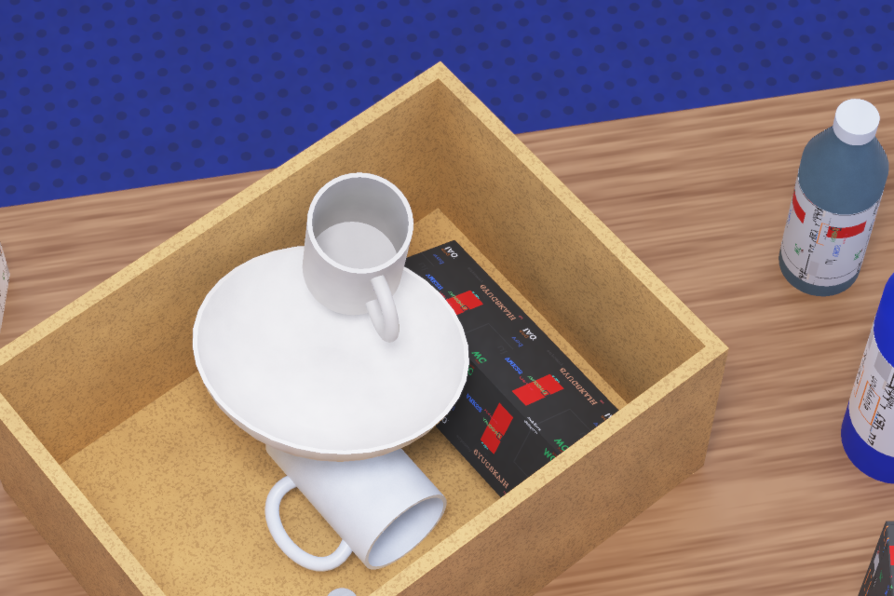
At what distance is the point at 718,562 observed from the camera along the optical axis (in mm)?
1676

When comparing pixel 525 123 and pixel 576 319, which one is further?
pixel 525 123

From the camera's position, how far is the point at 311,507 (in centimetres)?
169.3

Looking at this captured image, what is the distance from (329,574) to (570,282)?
10.48 inches

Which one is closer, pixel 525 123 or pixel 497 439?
pixel 497 439

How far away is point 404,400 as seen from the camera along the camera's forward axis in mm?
1640

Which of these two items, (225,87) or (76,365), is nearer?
(76,365)

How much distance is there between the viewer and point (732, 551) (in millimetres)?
1680

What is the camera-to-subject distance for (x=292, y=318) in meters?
1.673

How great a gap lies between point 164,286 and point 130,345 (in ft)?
0.184

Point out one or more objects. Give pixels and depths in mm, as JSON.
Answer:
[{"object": "bottle", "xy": [834, 203], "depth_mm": 1681}]

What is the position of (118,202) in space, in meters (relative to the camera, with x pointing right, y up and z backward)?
(-0.251, 0.073, -1.827)

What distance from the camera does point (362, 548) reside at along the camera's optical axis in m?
1.624

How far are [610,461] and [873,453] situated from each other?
0.223 metres

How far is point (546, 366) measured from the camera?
1.667 meters

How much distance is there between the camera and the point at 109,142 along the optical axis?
2.681 metres

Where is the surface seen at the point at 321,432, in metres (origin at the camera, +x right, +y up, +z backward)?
(-0.085, -0.091, -1.616)

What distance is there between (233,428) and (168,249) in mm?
177
